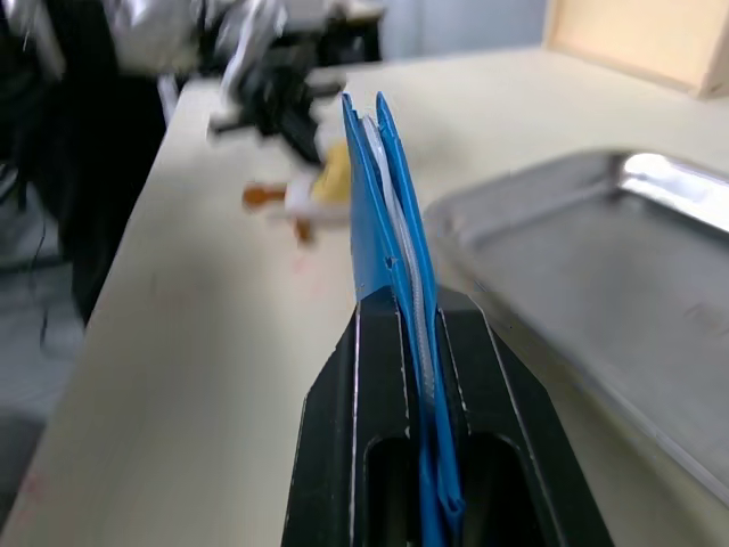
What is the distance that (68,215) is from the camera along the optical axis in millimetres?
822

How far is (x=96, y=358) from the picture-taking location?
0.23m

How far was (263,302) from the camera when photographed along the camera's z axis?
0.26 meters

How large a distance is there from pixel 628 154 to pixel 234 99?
0.29 m

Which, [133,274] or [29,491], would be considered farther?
[133,274]

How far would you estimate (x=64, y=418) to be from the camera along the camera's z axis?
20.5 centimetres

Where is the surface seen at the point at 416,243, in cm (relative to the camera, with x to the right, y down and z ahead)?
(1.0, -0.5, 8.5)

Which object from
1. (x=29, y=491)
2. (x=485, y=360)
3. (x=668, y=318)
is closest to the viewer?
(x=485, y=360)

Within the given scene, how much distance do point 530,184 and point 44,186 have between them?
85.1cm

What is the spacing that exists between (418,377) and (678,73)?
657 mm

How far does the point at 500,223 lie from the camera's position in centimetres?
30.9

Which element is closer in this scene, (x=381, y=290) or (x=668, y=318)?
(x=381, y=290)

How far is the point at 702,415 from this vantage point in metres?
0.18

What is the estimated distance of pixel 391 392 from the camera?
2.42 inches

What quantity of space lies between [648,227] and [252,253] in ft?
0.89

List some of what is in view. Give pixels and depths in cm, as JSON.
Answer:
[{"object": "pack", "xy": [381, 194], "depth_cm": 10.0}]

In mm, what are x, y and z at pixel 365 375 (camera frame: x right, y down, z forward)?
(0, 15, 64)

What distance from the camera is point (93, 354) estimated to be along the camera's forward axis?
0.23 metres
